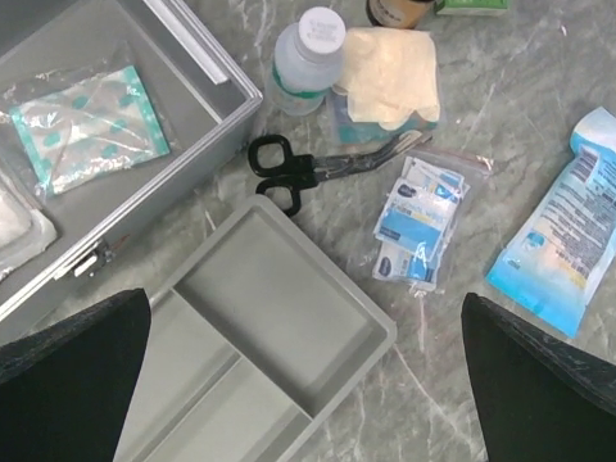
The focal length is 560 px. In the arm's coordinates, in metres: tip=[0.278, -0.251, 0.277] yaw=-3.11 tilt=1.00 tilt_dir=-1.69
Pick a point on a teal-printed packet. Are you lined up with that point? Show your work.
Teal-printed packet: at (556, 258)
Where the gripper would land if lowered straight down: (237, 296)
Offset right in the image ≈ 0.253 m
Offset up in the image ≈ 0.033 m
Image right, in the arm's axes = (cos(yaw), sin(yaw)) = (cos(-3.11), sin(-3.11)) = (-1.000, -0.032)
Image up, in the arm's axes = (-sin(yaw), cos(yaw)) = (0.032, -1.000)
Move = offset right * image right + offset up * image up = 0.253 * (-1.000, -0.032) + 0.033 * (0.032, -1.000) = (-0.252, -0.041) m
Target = tip + move = (0.278, -0.251) + (-0.252, -0.041) = (0.026, -0.292) m
Length of the move = sqrt((-0.252)^2 + (-0.041)^2) = 0.255 m
Lined up (within 0.02 m)? 0.255 >= 0.02, so no
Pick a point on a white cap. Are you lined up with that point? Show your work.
White cap: at (321, 27)
Where the gripper would land if lowered straight down: (237, 296)
Offset right in the image ≈ 0.037 m
Offset up in the image ≈ 0.158 m
Image right, in the arm's axes = (cos(yaw), sin(yaw)) = (cos(-3.11), sin(-3.11)) = (-1.000, -0.032)
Image up, in the arm's axes = (-sin(yaw), cos(yaw)) = (0.032, -1.000)
Move = offset right * image right + offset up * image up = 0.037 * (-1.000, -0.032) + 0.158 * (0.032, -1.000) = (-0.032, -0.159) m
Target = tip + move = (0.278, -0.251) + (-0.032, -0.159) = (0.246, -0.410) m
Length of the move = sqrt((-0.032)^2 + (-0.159)^2) = 0.162 m
Lined up (within 0.02 m)? 0.162 >= 0.02, so no
